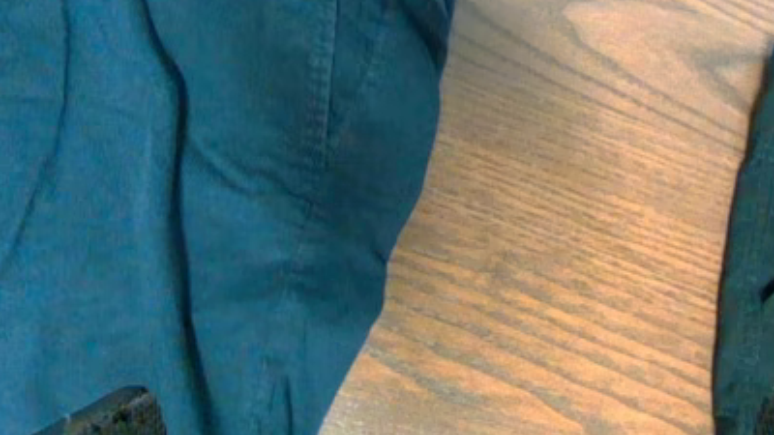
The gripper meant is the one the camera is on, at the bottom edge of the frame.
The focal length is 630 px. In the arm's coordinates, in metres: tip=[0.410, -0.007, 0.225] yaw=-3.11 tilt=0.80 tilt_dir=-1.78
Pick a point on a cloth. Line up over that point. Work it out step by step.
Cloth: pixel (146, 18)
Spot straight below the gripper: (345, 405)
Offset right in the picture: about -0.100 m
Offset up in the picture: about 0.155 m
Picture right, in the arm's axes = (cos(yaw), sin(yaw)) = (cos(-3.11), sin(-3.11)) = (-1.000, -0.032)
Picture up, in the arm's axes = (-sin(yaw), cos(yaw)) = (0.032, -1.000)
Move = offset right * picture right + offset up * picture up = -0.100 * (-1.000, -0.032) + 0.155 * (0.032, -1.000) = (0.105, -0.152) m
Goal = tip + move = (0.410, -0.007) + (0.105, -0.152) = (0.515, -0.159) m
Length of the move = sqrt(0.105^2 + (-0.152)^2) = 0.185 m
Lined up already (within 0.02 m)? 0.185 >= 0.02, so no
